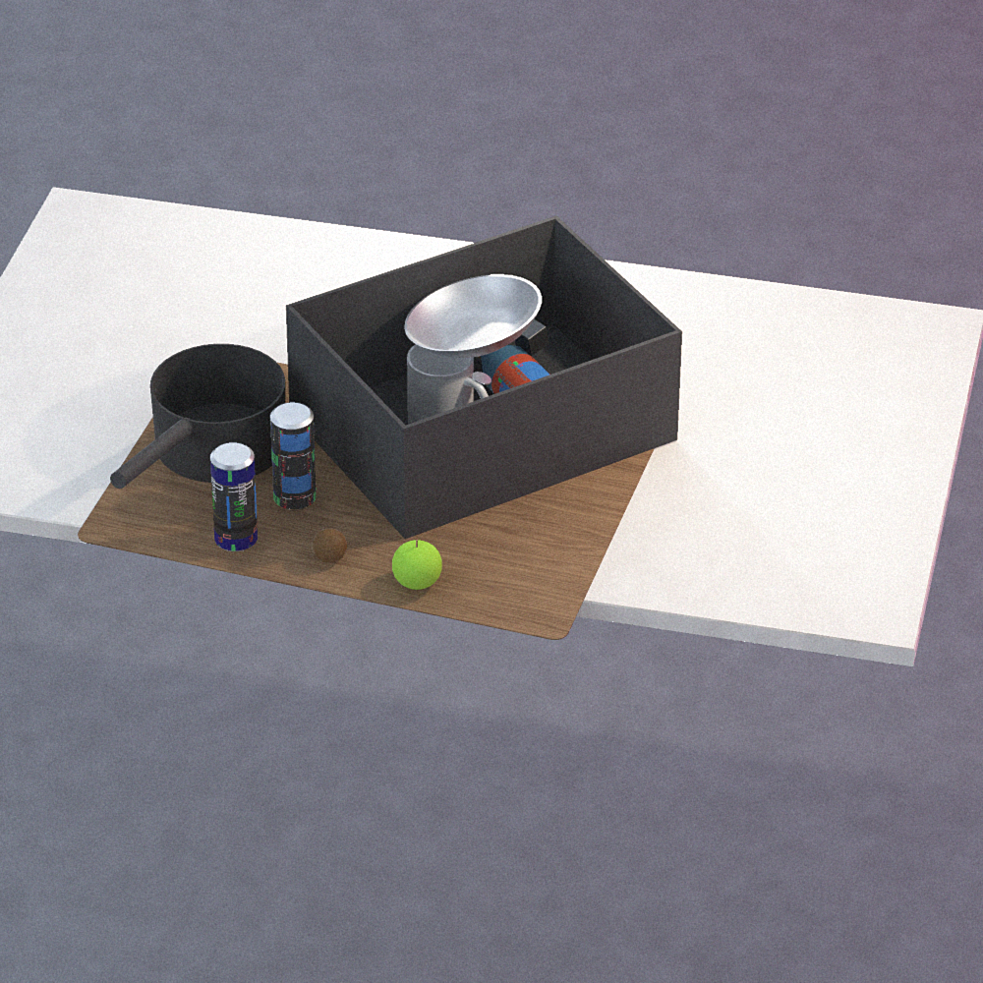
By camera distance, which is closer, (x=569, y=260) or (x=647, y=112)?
(x=569, y=260)

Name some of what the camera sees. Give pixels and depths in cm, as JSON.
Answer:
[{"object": "bowl", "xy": [473, 316], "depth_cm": 476.5}]

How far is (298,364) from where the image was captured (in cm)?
470.7

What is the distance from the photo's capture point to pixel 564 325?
4913mm

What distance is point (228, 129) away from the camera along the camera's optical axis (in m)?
6.788

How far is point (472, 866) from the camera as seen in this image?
17.283ft

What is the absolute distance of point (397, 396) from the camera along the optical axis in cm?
481.1

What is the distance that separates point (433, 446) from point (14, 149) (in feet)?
7.915

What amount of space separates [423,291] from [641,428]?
0.340 m

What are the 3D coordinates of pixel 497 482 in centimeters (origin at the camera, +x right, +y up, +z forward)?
(0.8, 1.2, 461.5)

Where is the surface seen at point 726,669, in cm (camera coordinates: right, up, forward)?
(35.5, -26.9, 560.6)

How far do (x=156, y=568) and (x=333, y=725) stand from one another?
46.5 centimetres

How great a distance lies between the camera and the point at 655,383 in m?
4.667

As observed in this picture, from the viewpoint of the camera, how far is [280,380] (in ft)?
15.439

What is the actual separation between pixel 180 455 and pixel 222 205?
1986 mm

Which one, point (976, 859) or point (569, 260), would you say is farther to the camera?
point (976, 859)

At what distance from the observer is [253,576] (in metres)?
4.525

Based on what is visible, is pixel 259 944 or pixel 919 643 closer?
pixel 259 944
